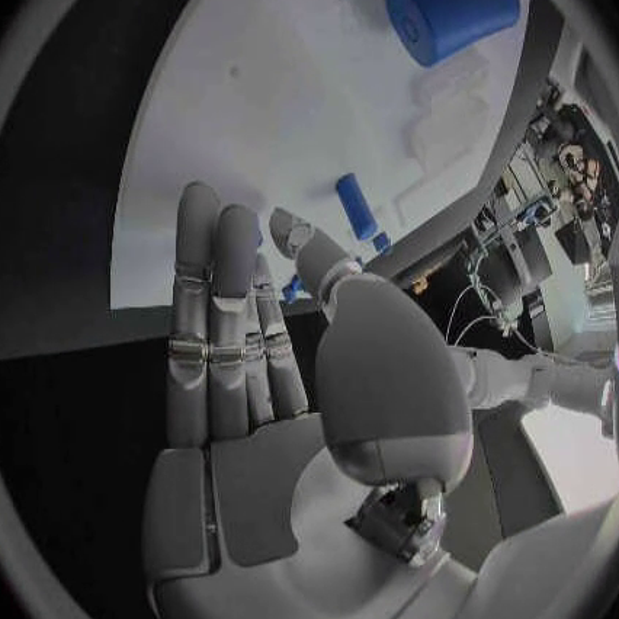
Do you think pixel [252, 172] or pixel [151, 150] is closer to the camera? pixel [151, 150]
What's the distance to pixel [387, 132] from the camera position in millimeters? 111 mm
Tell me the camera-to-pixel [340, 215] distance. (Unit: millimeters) 184 mm
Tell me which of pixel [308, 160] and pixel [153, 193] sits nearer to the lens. pixel [153, 193]
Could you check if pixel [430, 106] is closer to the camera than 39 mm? no
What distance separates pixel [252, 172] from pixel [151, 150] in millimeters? 56 mm
